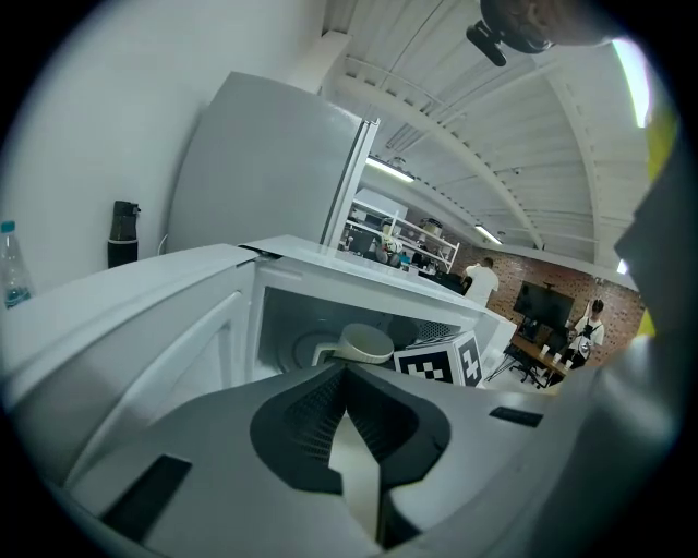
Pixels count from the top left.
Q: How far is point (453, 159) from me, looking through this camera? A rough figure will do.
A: ~2.1 metres
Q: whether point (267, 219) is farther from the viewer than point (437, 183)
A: Nope
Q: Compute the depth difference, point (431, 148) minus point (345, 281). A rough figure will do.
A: ~1.9 metres
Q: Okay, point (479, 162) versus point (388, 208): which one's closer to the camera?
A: Point (479, 162)
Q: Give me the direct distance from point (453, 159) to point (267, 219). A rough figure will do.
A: ~3.1 metres
